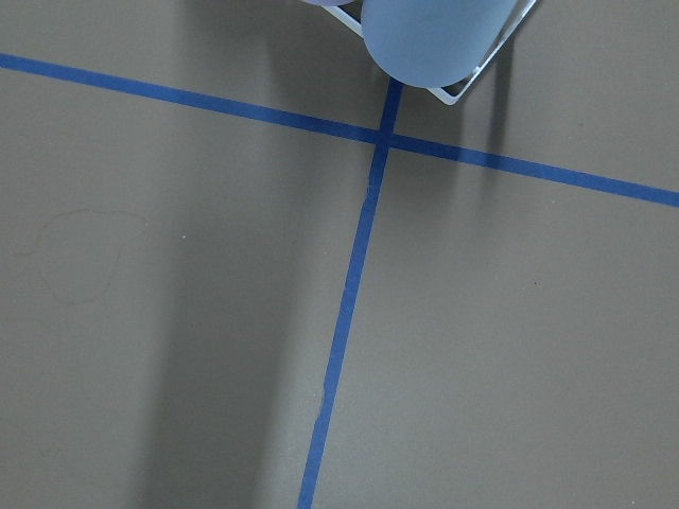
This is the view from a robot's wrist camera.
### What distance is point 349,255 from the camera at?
14 in

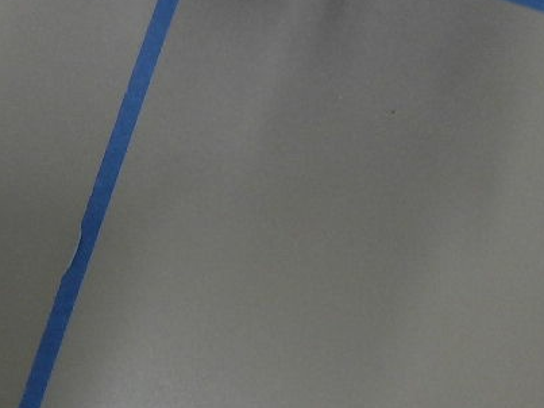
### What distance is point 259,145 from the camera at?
12 in

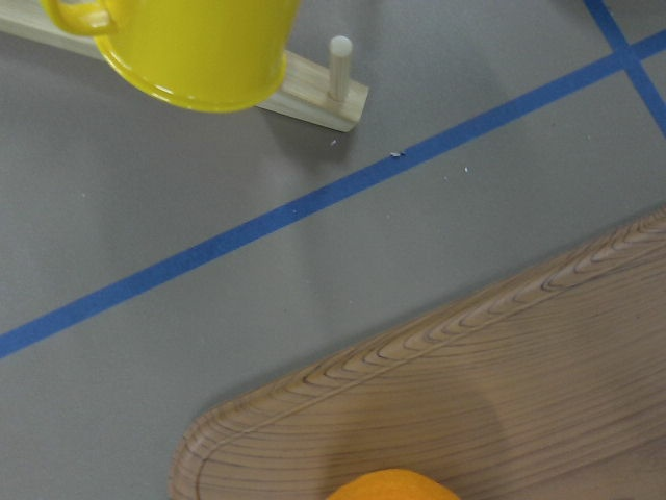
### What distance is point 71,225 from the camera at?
9 in

